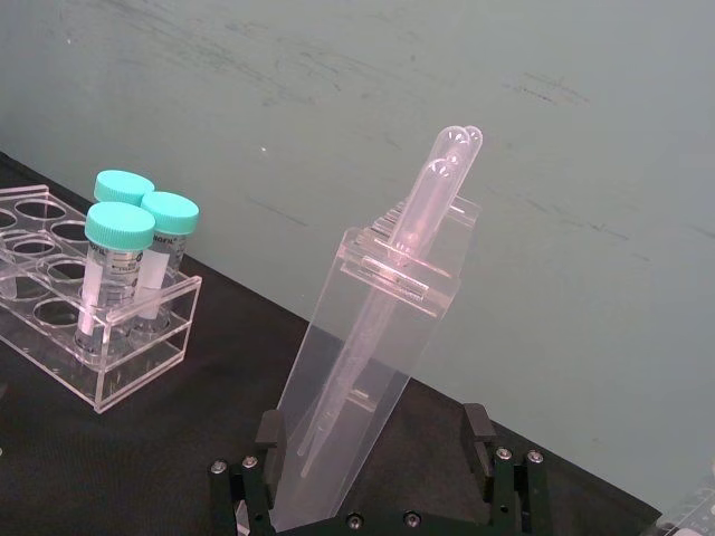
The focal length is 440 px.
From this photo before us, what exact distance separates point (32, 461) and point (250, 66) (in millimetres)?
576

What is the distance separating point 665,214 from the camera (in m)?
0.53

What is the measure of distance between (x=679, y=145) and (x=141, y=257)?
57.8 cm

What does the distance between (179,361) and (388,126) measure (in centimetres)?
42.1

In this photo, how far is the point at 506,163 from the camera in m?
0.56

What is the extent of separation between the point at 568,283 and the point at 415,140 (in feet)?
0.92

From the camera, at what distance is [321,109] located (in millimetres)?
628

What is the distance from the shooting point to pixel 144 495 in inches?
9.31

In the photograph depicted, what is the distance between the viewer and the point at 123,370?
0.28 metres

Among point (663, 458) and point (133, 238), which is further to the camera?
point (663, 458)

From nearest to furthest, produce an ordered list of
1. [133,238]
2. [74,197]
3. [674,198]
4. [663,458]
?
[133,238] < [74,197] < [674,198] < [663,458]

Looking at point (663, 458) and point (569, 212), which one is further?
point (663, 458)

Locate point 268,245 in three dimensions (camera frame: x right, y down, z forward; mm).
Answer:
(-146, -40, 735)

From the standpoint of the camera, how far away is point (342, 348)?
0.18 meters

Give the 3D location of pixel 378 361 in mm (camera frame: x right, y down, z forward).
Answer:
(9, 37, 175)

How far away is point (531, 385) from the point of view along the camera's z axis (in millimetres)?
650

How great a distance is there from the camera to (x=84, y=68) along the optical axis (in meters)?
0.74
